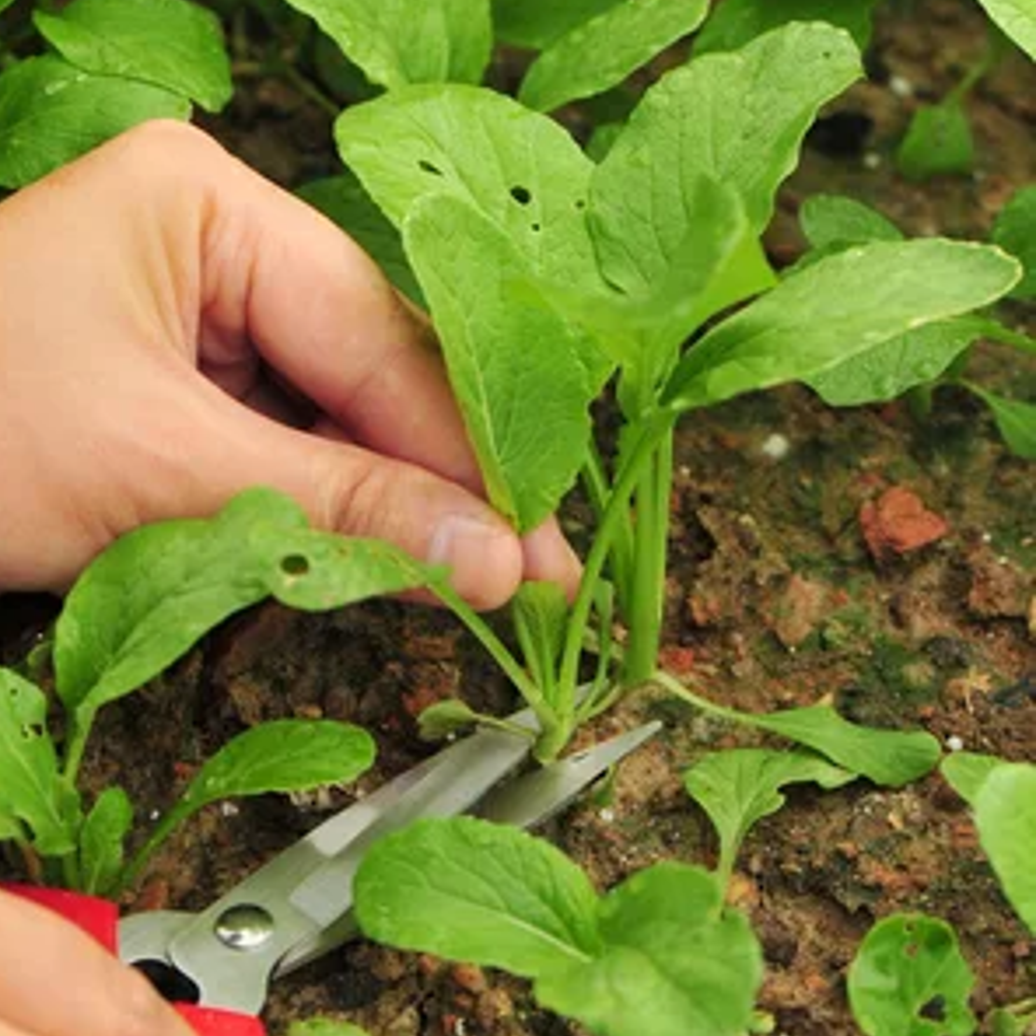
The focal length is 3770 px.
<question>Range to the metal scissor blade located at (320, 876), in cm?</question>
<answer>~66.9 centimeters</answer>
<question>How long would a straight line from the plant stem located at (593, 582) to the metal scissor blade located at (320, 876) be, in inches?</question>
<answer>~2.8 inches</answer>
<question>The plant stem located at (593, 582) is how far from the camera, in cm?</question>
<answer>~67.4 centimeters</answer>
